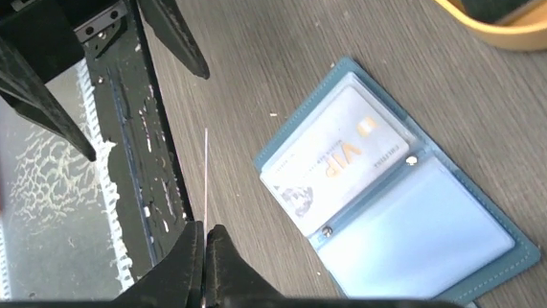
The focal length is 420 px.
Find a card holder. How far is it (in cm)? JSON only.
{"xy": [413, 239], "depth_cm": 23.6}
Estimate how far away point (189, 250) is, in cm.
11.3
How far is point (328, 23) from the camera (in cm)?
28.9
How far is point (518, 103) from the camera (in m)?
0.210
